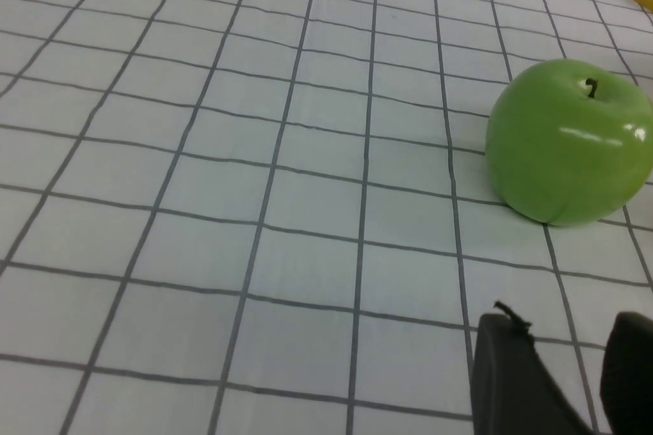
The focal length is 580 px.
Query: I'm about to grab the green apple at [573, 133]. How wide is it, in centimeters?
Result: 7.8
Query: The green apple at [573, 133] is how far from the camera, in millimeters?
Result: 259
